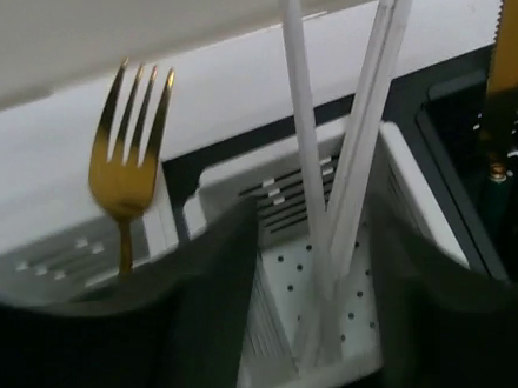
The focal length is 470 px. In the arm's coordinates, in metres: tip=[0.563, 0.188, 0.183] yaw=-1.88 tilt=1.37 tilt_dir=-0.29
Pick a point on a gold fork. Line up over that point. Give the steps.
Gold fork: at (123, 184)
Going straight down, the gripper lands at: (322, 230)
Error right in the image ≈ -0.068 m
Error up in the image ≈ 0.011 m
Image right, in the arm's axes = (cos(yaw), sin(yaw)) = (cos(-1.88), sin(-1.88)) = (-0.304, -0.953)
Image up, in the arm's axes = (-sin(yaw), cos(yaw)) = (0.953, -0.304)
Move = error right × image right + error up × image up = -0.068 × (-0.304, -0.953) + 0.011 × (0.953, -0.304) = (0.031, 0.061) m
Target = tip + move = (0.563, 0.188) + (0.031, 0.061) = (0.594, 0.249) m
Length of the move = √(0.031² + 0.061²) = 0.068 m
Lined up already (within 0.02 m)? 0.068 ≥ 0.02, so no
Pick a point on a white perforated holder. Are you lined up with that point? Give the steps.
White perforated holder: at (416, 182)
Going straight down, the gripper lands at: (322, 230)
Error right in the image ≈ 0.035 m
Error up in the image ≈ 0.013 m
Image right, in the arm's axes = (cos(yaw), sin(yaw)) = (cos(-1.88), sin(-1.88)) = (-0.304, -0.953)
Image up, in the arm's axes = (-sin(yaw), cos(yaw)) = (0.953, -0.304)
Move = error right × image right + error up × image up = 0.035 × (-0.304, -0.953) + 0.013 × (0.953, -0.304) = (0.002, -0.037) m
Target = tip + move = (0.563, 0.188) + (0.002, -0.037) = (0.565, 0.151) m
Length of the move = √(0.002² + (-0.037)²) = 0.037 m
Lined up (within 0.02 m)? 0.037 ≥ 0.02, so no
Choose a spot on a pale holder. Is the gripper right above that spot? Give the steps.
Pale holder: at (58, 260)
Going straight down, the gripper lands at: (322, 230)
Error right in the image ≈ -0.109 m
Error up in the image ≈ -0.006 m
Image right, in the arm's axes = (cos(yaw), sin(yaw)) = (cos(-1.88), sin(-1.88)) = (-0.304, -0.953)
Image up, in the arm's axes = (-sin(yaw), cos(yaw)) = (0.953, -0.304)
Move = error right × image right + error up × image up = -0.109 × (-0.304, -0.953) + (-0.006) × (0.953, -0.304) = (0.027, 0.106) m
Target = tip + move = (0.563, 0.188) + (0.027, 0.106) = (0.590, 0.294) m
Length of the move = √(0.027² + 0.106²) = 0.109 m
Lined up (within 0.02 m)? 0.109 ≥ 0.02, so no
